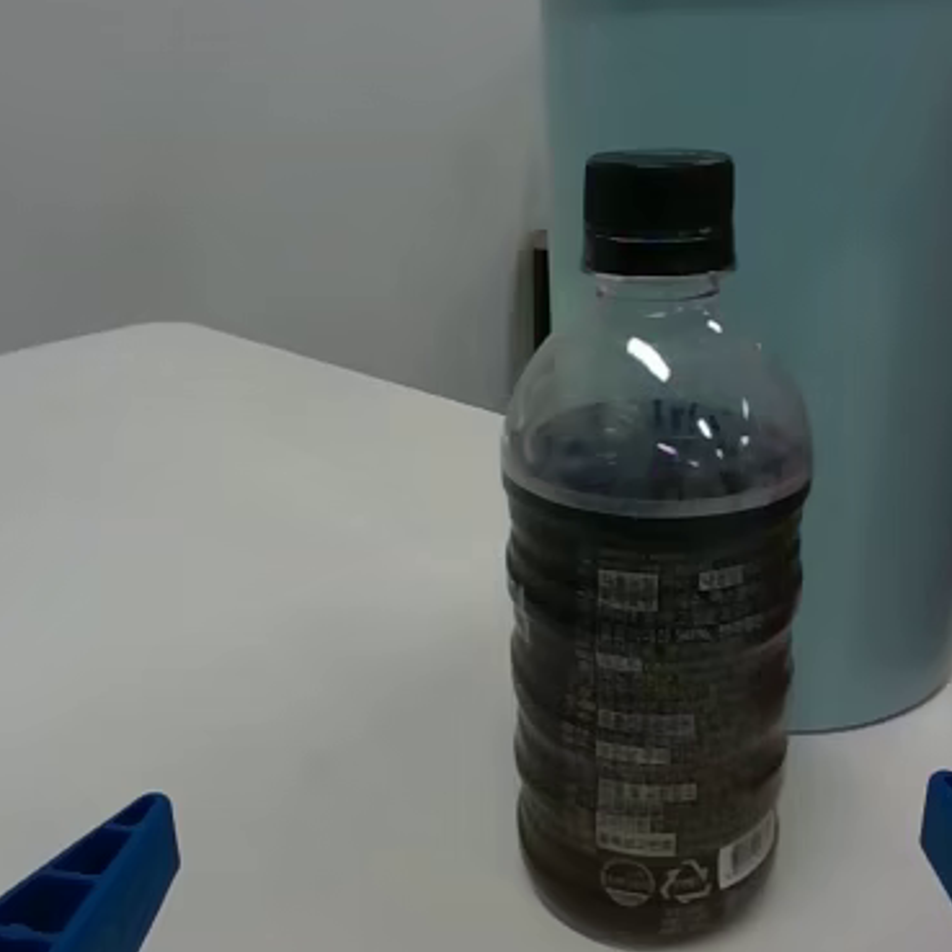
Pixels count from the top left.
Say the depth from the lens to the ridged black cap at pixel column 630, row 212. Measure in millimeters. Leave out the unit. 194
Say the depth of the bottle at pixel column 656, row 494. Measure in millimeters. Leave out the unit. 197
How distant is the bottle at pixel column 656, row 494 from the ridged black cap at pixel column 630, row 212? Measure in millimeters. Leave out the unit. 54
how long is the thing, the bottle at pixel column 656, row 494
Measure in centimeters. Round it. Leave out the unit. 18
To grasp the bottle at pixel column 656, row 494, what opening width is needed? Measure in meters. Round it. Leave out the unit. 0.06
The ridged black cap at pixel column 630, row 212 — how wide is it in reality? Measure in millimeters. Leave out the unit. 29
